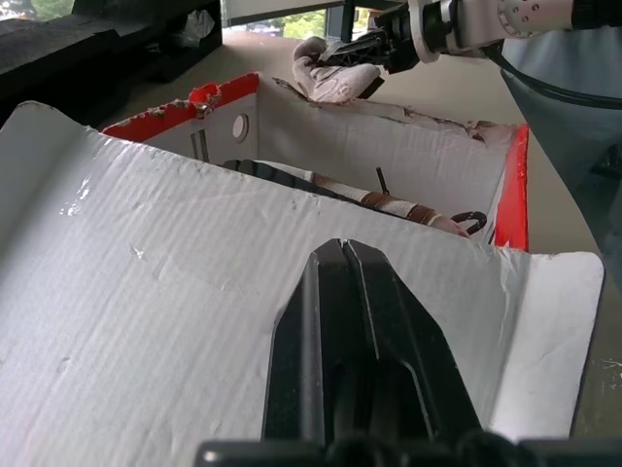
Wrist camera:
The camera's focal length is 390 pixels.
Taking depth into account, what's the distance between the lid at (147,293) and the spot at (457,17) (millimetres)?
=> 304 millimetres
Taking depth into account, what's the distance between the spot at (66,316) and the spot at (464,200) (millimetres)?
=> 219 millimetres
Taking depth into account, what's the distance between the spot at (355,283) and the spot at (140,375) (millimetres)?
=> 82 millimetres
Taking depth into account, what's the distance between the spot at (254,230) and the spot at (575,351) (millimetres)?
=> 100 millimetres
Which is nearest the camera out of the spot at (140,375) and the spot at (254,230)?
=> the spot at (140,375)
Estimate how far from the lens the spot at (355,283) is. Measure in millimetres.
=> 72 millimetres
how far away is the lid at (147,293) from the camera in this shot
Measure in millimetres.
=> 129 millimetres
